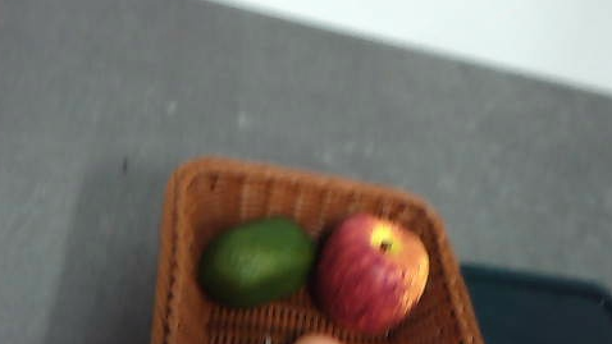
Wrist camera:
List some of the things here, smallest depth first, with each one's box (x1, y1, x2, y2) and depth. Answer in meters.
green avocado: [198, 217, 316, 308], 0.352 m
red apple: [315, 214, 429, 334], 0.352 m

